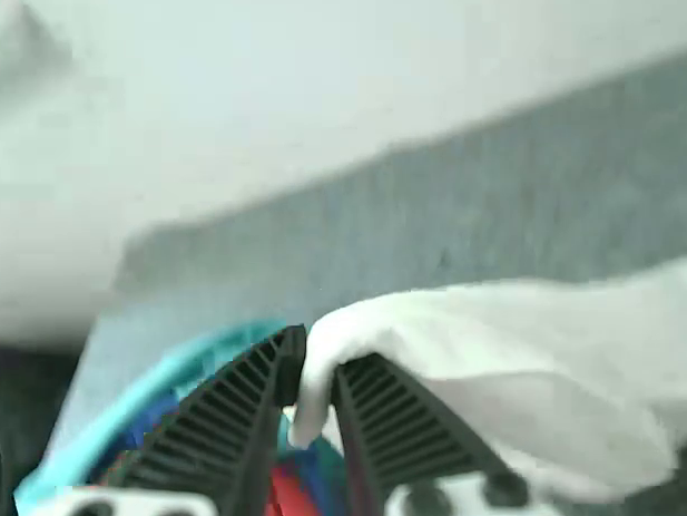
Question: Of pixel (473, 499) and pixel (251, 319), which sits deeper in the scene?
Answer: pixel (251, 319)

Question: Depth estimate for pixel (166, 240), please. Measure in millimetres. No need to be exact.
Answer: 621

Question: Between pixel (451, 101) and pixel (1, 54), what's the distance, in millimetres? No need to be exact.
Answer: 417

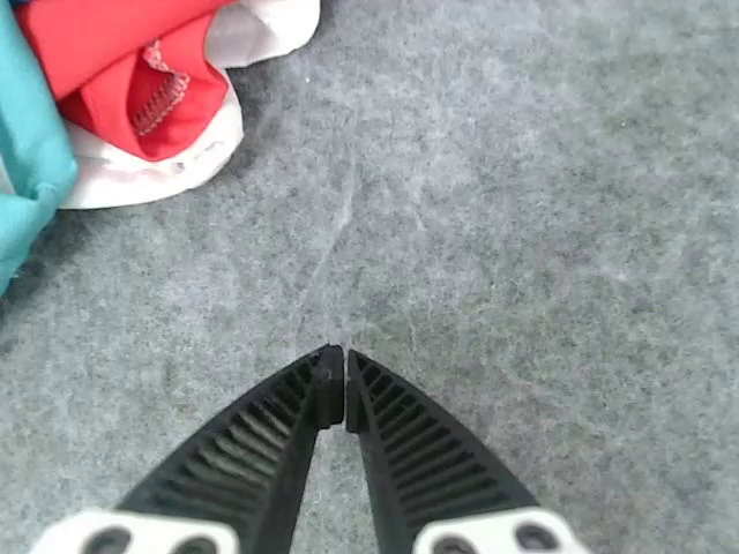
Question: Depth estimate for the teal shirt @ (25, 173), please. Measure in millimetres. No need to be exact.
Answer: 130

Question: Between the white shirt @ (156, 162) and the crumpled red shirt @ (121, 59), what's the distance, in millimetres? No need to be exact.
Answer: 25

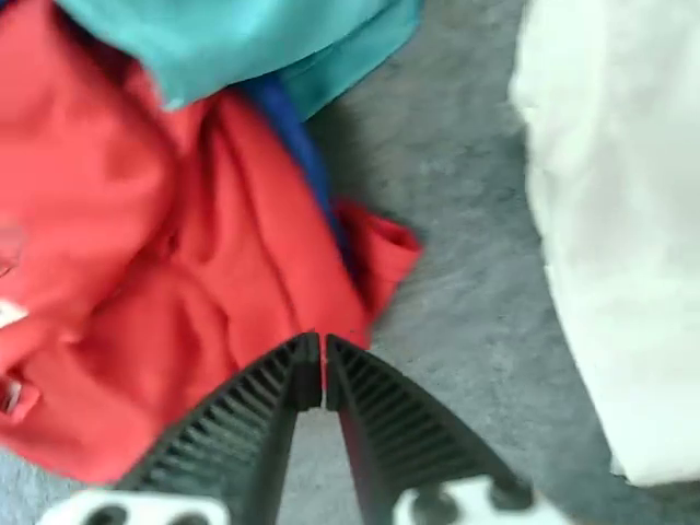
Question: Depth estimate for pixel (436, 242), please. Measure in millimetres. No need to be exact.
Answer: 237

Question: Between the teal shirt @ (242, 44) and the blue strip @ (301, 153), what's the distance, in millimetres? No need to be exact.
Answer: 49

